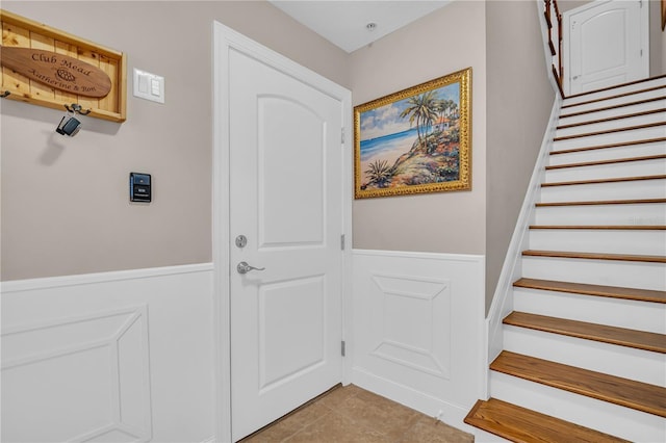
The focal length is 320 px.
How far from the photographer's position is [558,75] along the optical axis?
139 inches

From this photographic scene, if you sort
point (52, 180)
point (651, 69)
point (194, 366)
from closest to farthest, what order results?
1. point (52, 180)
2. point (194, 366)
3. point (651, 69)

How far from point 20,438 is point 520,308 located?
2.40 meters

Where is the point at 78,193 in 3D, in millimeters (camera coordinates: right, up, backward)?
(-937, 102, -1181)

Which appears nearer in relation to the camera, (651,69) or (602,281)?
(602,281)

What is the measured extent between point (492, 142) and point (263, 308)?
159cm

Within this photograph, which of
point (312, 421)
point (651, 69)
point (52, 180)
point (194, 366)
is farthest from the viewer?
point (651, 69)

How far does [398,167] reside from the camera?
2096 millimetres

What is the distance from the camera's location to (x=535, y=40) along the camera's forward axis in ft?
8.93

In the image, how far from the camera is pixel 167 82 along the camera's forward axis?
1.42m

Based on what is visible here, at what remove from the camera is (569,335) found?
160cm

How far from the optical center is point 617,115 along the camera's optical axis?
2842 mm

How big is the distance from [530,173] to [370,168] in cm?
125

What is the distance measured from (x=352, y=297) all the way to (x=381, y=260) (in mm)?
381

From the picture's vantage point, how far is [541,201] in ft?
8.27

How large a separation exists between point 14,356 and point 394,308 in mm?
1792

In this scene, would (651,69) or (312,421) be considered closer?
(312,421)

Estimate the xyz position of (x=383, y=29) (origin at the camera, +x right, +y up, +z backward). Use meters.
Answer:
(0.33, 1.25, -2.09)

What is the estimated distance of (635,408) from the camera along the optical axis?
1.30m

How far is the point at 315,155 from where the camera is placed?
2090 mm

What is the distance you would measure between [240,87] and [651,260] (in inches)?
93.4

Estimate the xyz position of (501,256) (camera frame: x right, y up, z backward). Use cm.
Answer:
(100, -21, -191)

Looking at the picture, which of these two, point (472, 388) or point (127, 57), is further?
point (472, 388)
